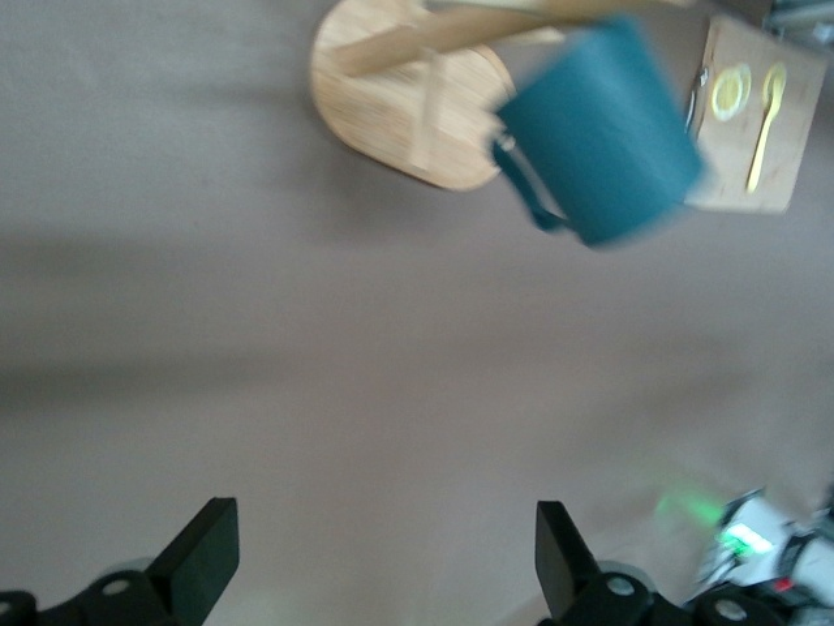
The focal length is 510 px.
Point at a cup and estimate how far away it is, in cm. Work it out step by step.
Pixel: (594, 140)
Opposite edges: (551, 64), (637, 230)
Apparent span = √((637 − 551)² + (230 − 64)²) = 187 px
Actual span ≈ 8.9 cm
Distance = focal length × actual span ÷ apparent span = 510 × 8.9 ÷ 187 = 24.3 cm
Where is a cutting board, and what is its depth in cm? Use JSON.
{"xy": [734, 44], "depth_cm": 66.3}
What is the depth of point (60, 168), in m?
0.332
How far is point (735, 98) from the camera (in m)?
0.690
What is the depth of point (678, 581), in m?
1.137
